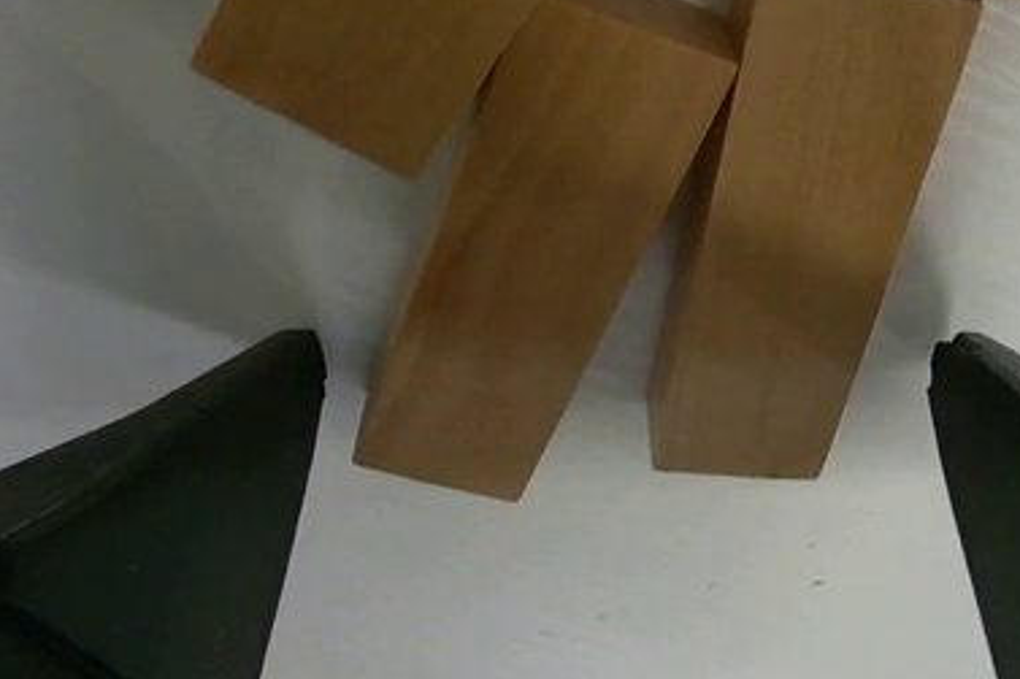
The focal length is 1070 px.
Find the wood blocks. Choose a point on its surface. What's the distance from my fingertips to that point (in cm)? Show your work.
Where the fingertips would meet: at (624, 352), depth ≈ 14.9 cm
Wood blocks: at (547, 239), depth ≈ 12.9 cm
Ahead = object depth - fingertip depth = 12.9 - 14.9 = -2.0 cm
Right of the fingertips ≈ -0.9 cm
Down from the fingertips ≈ -1.6 cm
Distance = sqrt(ahead^2 + right^2 + down^2) = sqrt((-2.0)^2 + (-0.9)^2 + (-1.6)^2) = 2.7 cm
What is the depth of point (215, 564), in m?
0.109
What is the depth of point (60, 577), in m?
0.080
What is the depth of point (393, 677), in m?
0.196
